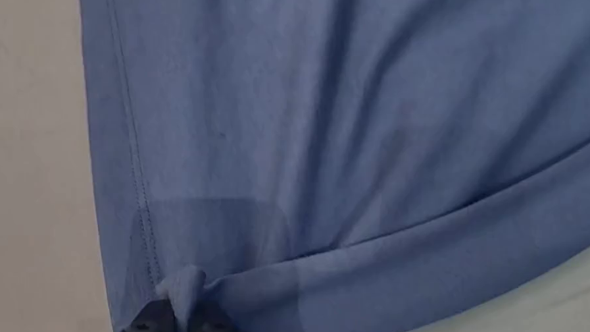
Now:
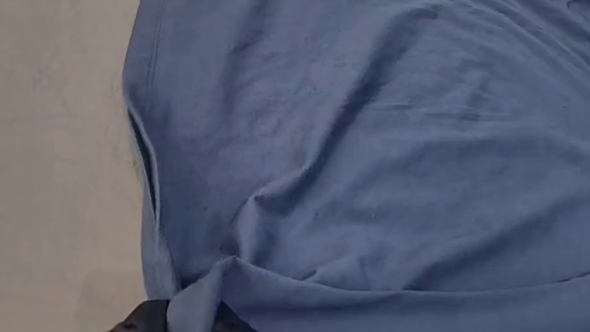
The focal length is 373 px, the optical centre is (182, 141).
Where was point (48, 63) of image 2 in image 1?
out of view
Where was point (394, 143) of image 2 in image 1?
out of view
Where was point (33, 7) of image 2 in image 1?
out of view
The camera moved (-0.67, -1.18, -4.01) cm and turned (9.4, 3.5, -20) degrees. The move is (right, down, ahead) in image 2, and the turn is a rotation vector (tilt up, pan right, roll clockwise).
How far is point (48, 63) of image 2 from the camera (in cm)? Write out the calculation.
Same point in image 1: out of view, so can't triangulate
Estimated depth ≈ 25.3 cm
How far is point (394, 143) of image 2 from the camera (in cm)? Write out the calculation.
Same point in image 1: out of view, so can't triangulate
Estimated depth ≈ 19.1 cm
